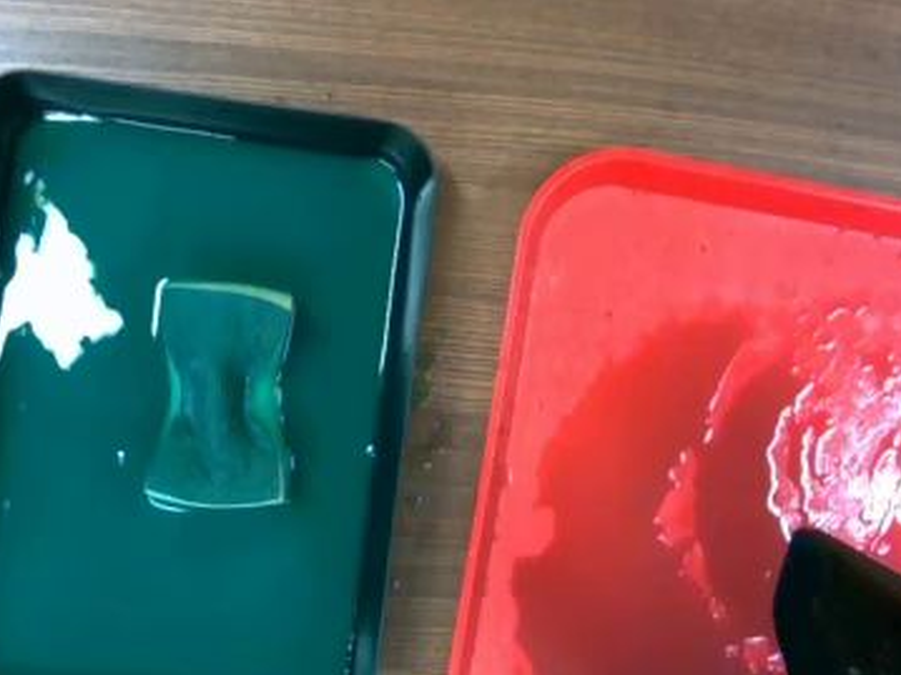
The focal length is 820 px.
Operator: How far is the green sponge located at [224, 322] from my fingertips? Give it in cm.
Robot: About 24.2 centimetres.
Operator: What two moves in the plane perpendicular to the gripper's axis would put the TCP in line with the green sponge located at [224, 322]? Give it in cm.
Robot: Left 6.0 centimetres, then down 8.5 centimetres.
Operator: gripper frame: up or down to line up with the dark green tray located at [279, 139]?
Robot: Down.
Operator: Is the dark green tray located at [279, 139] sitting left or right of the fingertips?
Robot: Left.
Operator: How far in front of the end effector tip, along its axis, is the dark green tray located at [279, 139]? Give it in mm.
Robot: About 278 millimetres.
